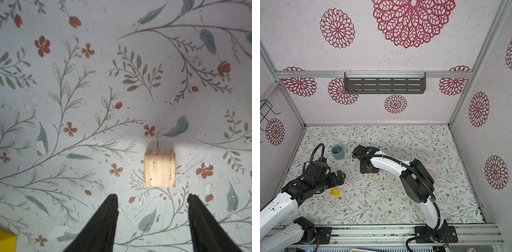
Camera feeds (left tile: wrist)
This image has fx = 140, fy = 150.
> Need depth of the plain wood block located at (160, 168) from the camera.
Around 12.9 cm.
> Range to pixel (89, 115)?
Around 15.4 cm.
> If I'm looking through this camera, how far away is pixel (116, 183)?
Around 16.0 cm.
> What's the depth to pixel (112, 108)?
Around 14.6 cm.
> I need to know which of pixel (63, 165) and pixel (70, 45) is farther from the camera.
Pixel (63, 165).
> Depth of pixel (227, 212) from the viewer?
Around 13.3 cm.
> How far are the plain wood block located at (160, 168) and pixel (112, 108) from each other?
Around 7.2 cm.
